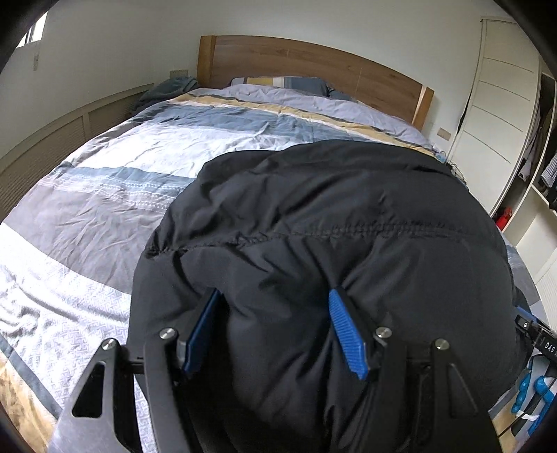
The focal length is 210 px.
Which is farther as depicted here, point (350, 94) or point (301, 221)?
point (350, 94)

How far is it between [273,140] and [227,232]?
48.8cm

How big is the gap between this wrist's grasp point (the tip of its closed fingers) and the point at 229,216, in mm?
67

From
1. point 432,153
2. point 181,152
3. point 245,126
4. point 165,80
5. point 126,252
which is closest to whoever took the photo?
point 126,252

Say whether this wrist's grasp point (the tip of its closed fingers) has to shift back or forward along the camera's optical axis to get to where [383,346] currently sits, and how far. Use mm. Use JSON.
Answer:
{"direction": "back", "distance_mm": 66}

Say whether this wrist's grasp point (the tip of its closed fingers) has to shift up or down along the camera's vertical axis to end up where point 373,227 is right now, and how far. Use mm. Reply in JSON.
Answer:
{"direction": "up", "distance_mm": 40}

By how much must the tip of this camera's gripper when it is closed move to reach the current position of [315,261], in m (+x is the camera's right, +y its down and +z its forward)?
(0.025, -0.019, 0.001)

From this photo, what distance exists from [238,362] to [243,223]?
0.316 ft

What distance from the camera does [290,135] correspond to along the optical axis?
628mm

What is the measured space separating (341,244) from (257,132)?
0.57 metres

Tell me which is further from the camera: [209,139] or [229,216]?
[209,139]

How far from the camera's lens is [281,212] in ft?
0.52

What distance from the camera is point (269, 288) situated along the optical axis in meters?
0.12

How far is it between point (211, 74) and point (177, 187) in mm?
1415

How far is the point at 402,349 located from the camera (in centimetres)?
6.1

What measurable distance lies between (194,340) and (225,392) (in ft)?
0.14

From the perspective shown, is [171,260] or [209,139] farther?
[209,139]

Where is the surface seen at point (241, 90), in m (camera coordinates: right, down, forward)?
(-0.204, -0.842, 1.028)

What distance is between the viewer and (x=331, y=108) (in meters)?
1.06

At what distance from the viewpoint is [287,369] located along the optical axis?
9.1cm

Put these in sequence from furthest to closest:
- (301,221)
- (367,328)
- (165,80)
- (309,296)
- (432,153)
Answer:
1. (165,80)
2. (432,153)
3. (301,221)
4. (309,296)
5. (367,328)

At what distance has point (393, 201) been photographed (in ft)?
0.48

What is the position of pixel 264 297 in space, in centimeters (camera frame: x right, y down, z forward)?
(-0.6, 3.3, 11.3)

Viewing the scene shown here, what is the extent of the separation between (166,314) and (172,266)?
0.04 meters

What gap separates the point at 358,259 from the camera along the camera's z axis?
0.433 ft

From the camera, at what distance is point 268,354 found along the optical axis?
0.10 m

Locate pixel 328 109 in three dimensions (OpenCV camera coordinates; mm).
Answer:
(296, -719, 1054)
